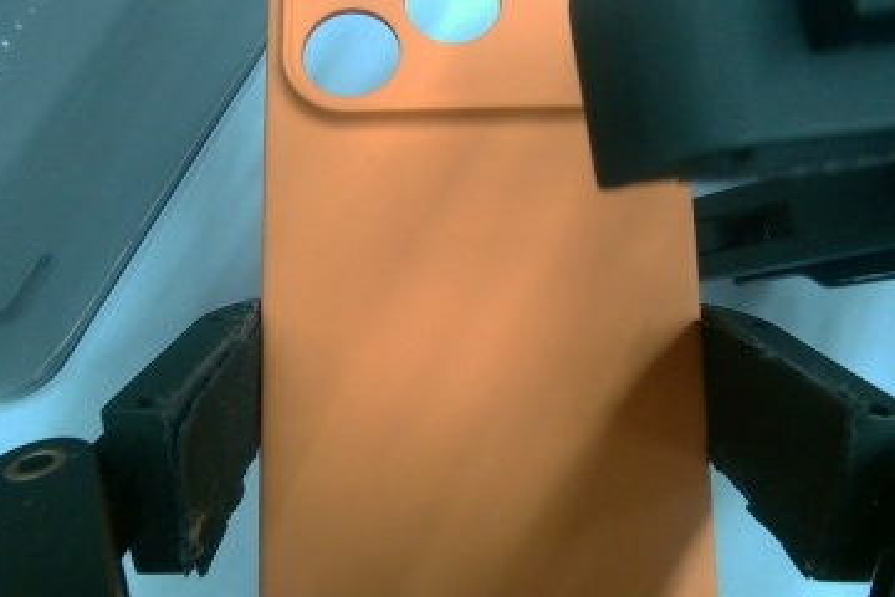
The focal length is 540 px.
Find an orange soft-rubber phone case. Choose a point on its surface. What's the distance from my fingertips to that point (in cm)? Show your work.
Where the fingertips would meet: at (476, 334), depth ≈ 11.4 cm
Orange soft-rubber phone case: at (476, 309), depth ≈ 8.2 cm
Forward = object depth − fingertip depth = 8.2 − 11.4 = -3.2 cm
Right of the fingertips ≈ -0.3 cm
Down from the fingertips ≈ -0.6 cm
Straight-line distance = √(forward² + right² + down²) = √((-3.2)² + (-0.3)² + (-0.6)²) = 3.3 cm
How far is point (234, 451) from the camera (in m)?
0.074
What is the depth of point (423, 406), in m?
0.080
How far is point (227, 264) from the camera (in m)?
0.153
